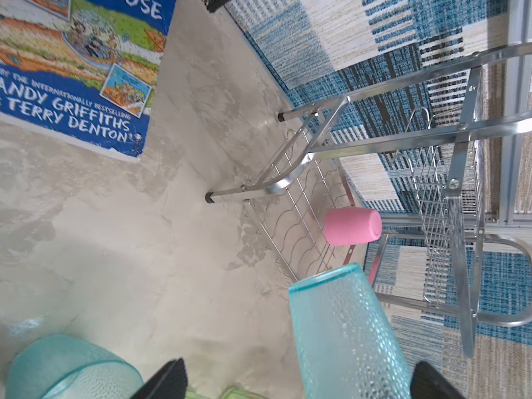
If the robot picked up the opaque pink cup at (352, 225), would it need to carry it left or right to reach the book?
A) left
B) right
=> A
If the opaque pink cup were pushed to the book, would it move closer to the viewer or farther from the viewer?
A) closer
B) farther
=> A
Considering only the image's vertical axis, to reach the book, which way does the opaque pink cup need to move?
A) up
B) down
=> A
